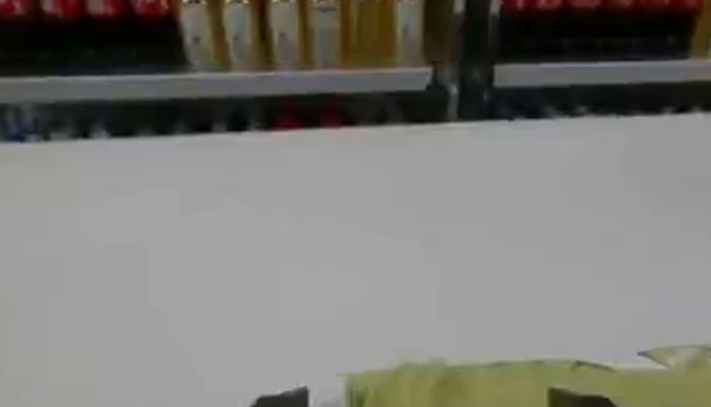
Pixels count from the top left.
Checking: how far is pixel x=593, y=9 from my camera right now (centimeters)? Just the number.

109.3

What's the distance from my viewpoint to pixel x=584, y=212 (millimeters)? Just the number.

445

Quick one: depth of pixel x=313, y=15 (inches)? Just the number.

41.1

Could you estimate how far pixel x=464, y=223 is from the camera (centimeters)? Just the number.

43.1

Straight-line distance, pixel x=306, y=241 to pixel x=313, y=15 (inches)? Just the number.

28.7

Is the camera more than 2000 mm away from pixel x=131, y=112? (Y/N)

N

